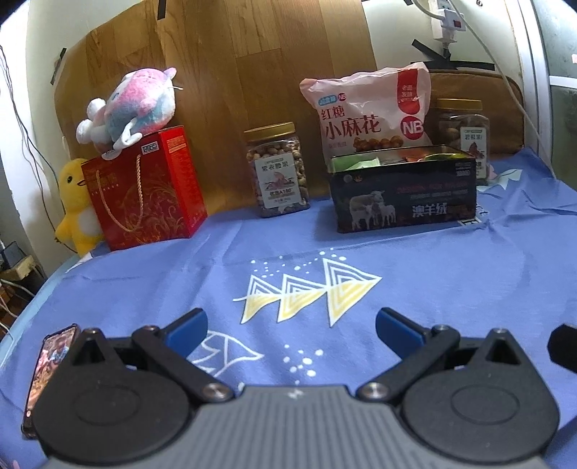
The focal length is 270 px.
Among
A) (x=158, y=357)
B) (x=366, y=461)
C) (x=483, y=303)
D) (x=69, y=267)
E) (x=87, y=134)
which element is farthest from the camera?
(x=69, y=267)

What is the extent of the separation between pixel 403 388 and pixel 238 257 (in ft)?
0.996

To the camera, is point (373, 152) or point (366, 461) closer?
point (366, 461)

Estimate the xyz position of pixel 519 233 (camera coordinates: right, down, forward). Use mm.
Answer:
(281, -18, 250)

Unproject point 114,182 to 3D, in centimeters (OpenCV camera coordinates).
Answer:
(-33.7, -12.2, 40.8)

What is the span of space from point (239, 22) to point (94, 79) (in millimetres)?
367

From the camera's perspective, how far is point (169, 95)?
1.288 feet

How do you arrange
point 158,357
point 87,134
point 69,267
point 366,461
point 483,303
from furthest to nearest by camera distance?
point 69,267 → point 87,134 → point 483,303 → point 158,357 → point 366,461

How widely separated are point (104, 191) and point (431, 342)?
0.552 m

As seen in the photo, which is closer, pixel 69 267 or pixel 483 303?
pixel 483 303

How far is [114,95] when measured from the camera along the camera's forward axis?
1.114 feet

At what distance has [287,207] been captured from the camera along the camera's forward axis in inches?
18.52

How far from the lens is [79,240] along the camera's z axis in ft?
1.506

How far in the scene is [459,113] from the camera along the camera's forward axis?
1.209ft

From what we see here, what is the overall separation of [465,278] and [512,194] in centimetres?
23.3

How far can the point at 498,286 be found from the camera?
20.1 cm

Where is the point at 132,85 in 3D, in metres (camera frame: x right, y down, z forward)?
(-0.275, -0.275, 0.331)

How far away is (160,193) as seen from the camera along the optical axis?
1.387ft

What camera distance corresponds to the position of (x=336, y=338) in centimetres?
20.5

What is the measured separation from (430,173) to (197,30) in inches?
20.04

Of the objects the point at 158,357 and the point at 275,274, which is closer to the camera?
the point at 158,357

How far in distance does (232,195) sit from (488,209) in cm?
48.9

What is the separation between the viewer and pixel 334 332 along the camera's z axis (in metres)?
0.211
